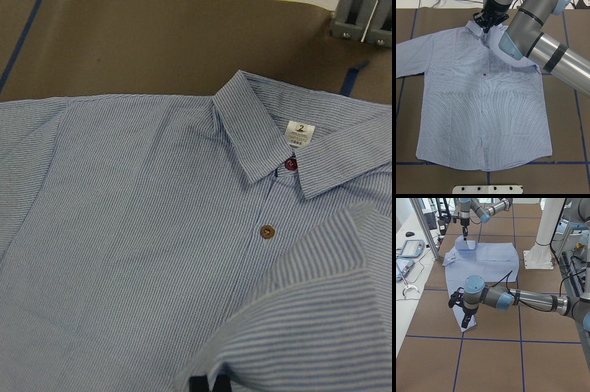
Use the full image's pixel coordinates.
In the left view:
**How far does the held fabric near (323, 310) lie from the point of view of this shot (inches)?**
approximately 6.4 inches

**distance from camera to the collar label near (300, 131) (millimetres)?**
approximately 384 millimetres

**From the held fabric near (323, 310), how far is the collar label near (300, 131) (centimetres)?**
approximately 25.4 centimetres

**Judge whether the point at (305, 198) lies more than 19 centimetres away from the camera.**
yes

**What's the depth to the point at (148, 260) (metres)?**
approximately 0.387 metres

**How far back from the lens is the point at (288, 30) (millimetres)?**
approximately 408 millimetres

